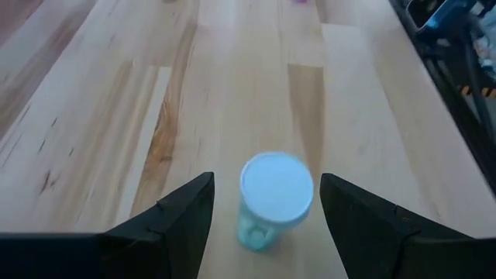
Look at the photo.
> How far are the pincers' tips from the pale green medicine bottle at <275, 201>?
2.5cm
